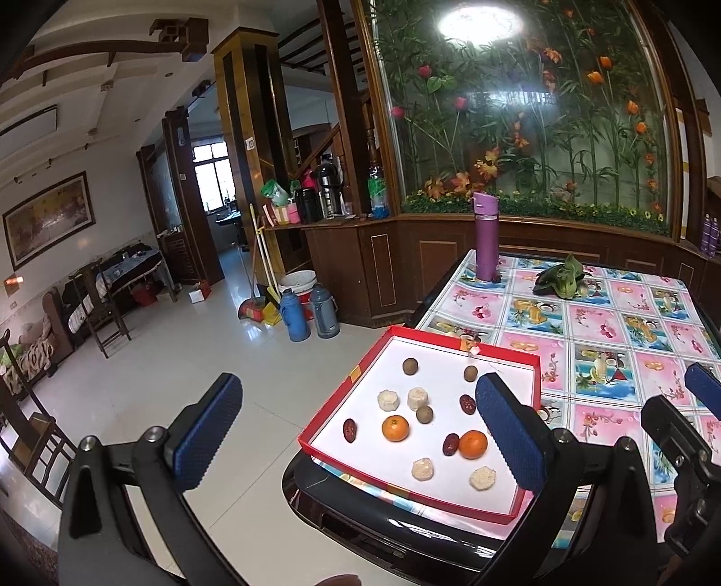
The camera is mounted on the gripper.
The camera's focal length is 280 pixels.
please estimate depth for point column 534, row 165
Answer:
42.5 in
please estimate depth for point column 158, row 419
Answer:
48.6 in
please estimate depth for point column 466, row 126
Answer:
45.4 in
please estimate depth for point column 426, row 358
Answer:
16.4 in
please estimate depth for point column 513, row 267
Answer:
26.3 in
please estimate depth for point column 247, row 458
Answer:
40.2 in
